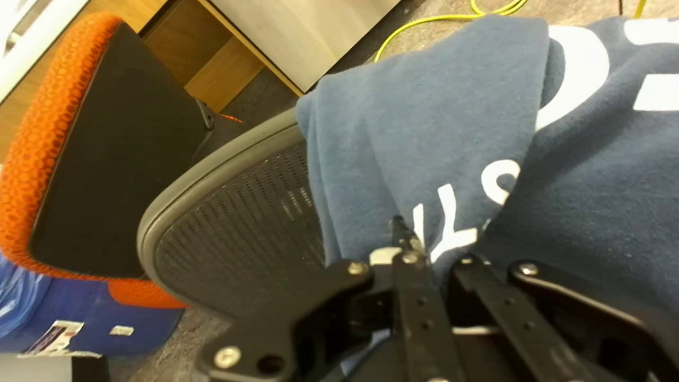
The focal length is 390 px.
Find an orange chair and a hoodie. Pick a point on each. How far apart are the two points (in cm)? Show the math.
Orange chair: pixel (59, 148), depth: about 57.3 cm
Hoodie: pixel (440, 116), depth: about 15.3 cm
Gap in the image plane: about 45.5 cm
Depth gap = 57.3 - 15.3 = 42.0 cm
Straight-line distance = sqrt(gap in the image plane^2 + depth gap^2) = sqrt(45.5^2 + 42.0^2) = 61.9 cm
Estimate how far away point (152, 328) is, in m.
1.503
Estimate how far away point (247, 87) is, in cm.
197.2
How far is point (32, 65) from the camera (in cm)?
112.1
